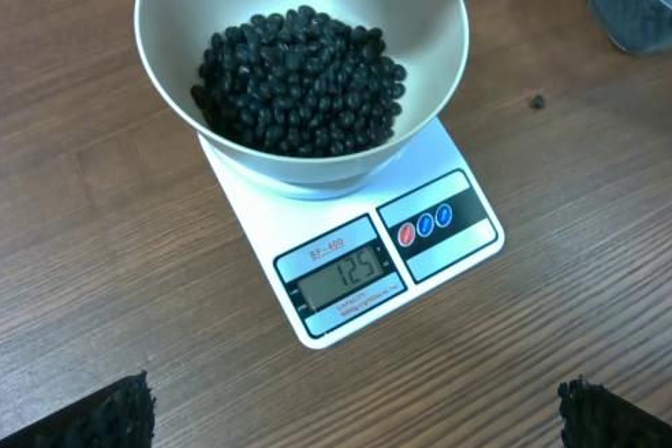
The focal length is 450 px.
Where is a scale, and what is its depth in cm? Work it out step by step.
Pixel: (362, 241)
Endpoints: (252, 247), (455, 146)
Apparent span = √((455 − 252)² + (247 − 146)²) = 227 px
Real span ≈ 15.1 cm
Depth = focal length × real span / apparent span = 450 × 15.1 / 227 = 29.9 cm
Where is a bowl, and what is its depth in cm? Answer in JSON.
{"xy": [424, 25], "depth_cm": 26.9}
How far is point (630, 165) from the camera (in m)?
0.345
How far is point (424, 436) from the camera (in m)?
0.273
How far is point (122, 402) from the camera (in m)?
0.082
